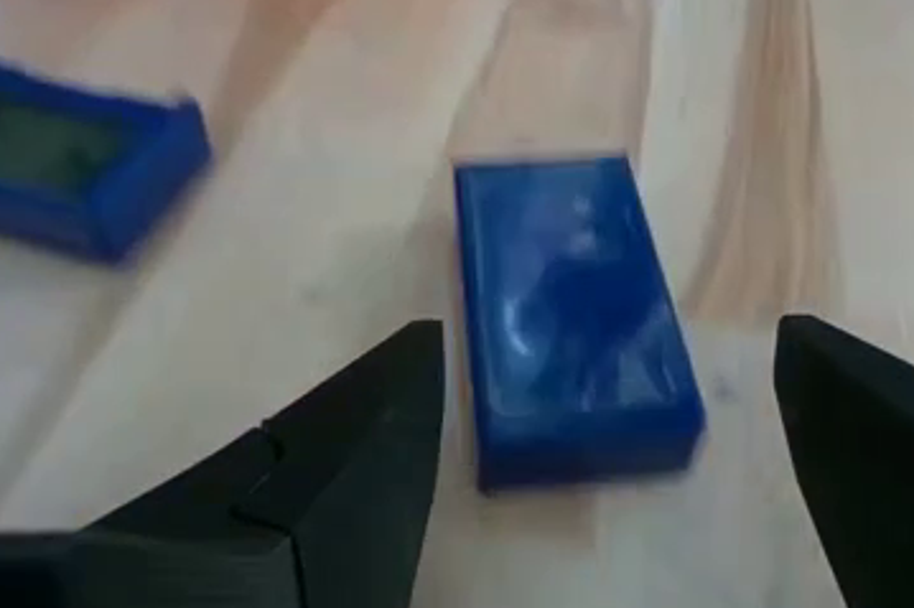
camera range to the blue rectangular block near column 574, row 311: 136 mm.
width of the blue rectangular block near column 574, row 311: 34 mm.
